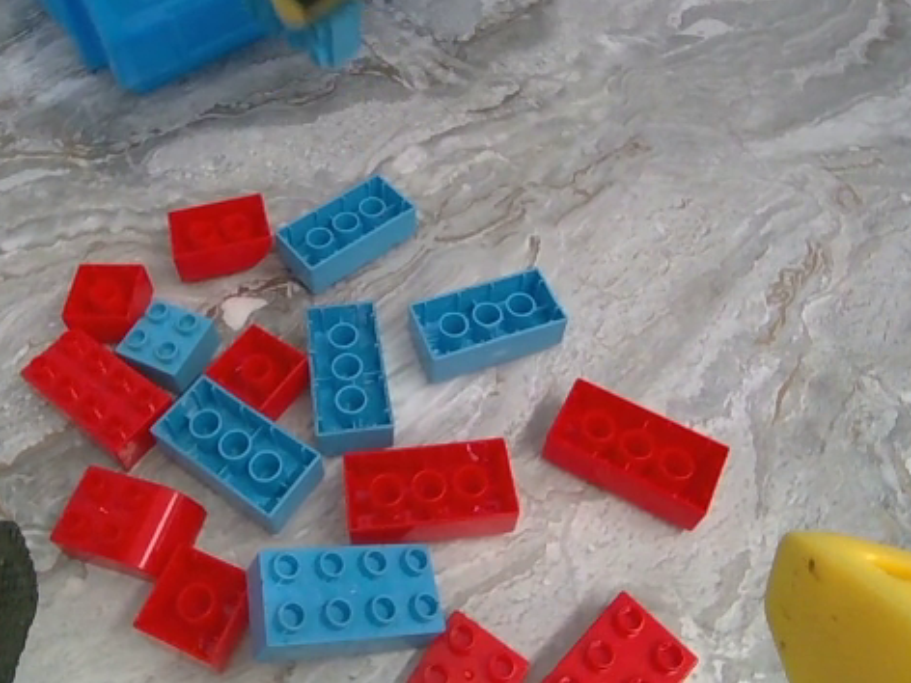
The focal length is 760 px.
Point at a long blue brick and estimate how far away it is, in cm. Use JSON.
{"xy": [242, 454], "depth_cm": 29.6}
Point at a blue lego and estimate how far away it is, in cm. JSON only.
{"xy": [319, 599], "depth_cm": 25.0}
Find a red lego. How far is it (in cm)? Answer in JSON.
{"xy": [607, 438], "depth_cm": 29.9}
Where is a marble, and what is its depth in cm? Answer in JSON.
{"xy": [684, 87], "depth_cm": 46.3}
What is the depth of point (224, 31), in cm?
46.1
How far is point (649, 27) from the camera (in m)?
0.501
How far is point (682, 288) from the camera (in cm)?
36.9
